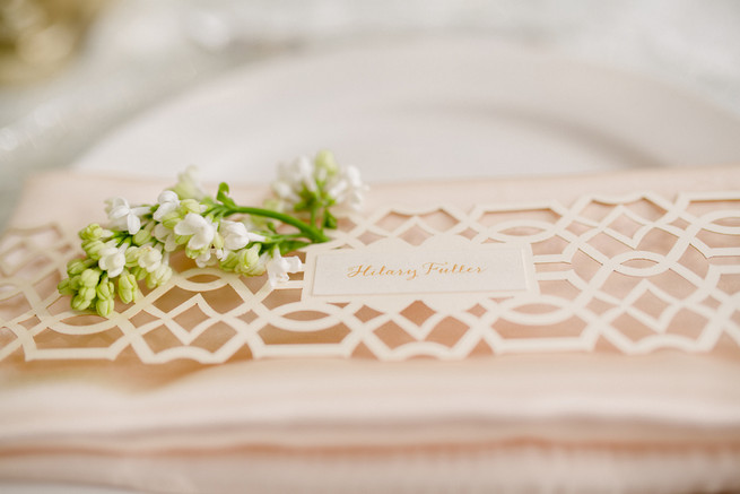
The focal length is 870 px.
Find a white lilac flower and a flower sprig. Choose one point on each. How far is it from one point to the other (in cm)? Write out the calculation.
White lilac flower: at (322, 175), depth ≈ 25.1 cm
Flower sprig: at (209, 233), depth ≈ 22.2 cm
Offset across the image ≈ 3.2 cm
Depth offset = 25.1 − 22.2 = 2.9 cm
Straight-line distance = √(offset across the image² + depth offset²) = √(3.2² + 2.9²) = 4.3 cm
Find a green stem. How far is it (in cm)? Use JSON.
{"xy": [285, 219], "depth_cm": 24.0}
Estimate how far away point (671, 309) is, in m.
0.22
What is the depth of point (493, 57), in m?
0.33
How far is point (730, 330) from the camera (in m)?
0.21
